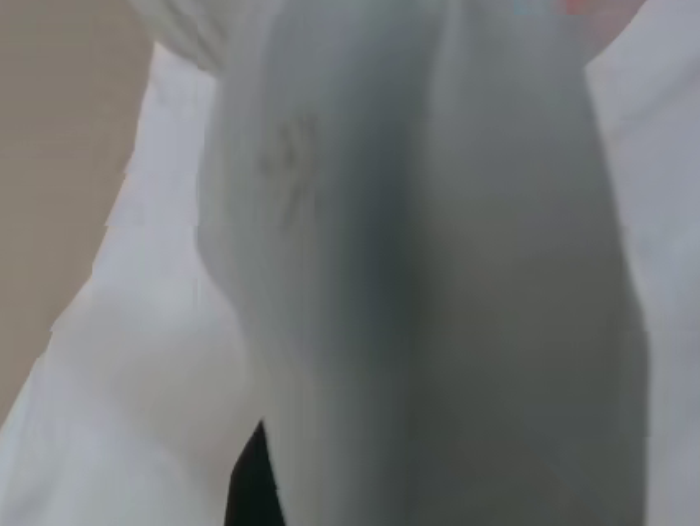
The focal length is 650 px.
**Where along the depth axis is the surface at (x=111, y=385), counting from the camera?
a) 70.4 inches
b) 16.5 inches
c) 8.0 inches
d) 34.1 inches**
c) 8.0 inches

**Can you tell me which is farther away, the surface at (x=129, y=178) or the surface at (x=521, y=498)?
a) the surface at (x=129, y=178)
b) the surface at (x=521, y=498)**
a) the surface at (x=129, y=178)

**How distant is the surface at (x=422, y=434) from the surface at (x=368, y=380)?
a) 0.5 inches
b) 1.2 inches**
a) 0.5 inches

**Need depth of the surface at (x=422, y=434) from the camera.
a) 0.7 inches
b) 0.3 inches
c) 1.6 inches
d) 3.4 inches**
d) 3.4 inches

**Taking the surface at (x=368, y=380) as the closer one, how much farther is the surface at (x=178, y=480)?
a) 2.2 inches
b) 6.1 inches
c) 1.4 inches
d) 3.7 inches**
d) 3.7 inches

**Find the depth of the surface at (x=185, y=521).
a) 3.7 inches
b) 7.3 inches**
b) 7.3 inches

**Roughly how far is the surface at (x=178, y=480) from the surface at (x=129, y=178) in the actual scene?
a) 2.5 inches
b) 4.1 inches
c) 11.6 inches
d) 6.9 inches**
b) 4.1 inches

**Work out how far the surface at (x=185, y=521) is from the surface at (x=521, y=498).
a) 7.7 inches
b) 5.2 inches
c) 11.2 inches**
b) 5.2 inches

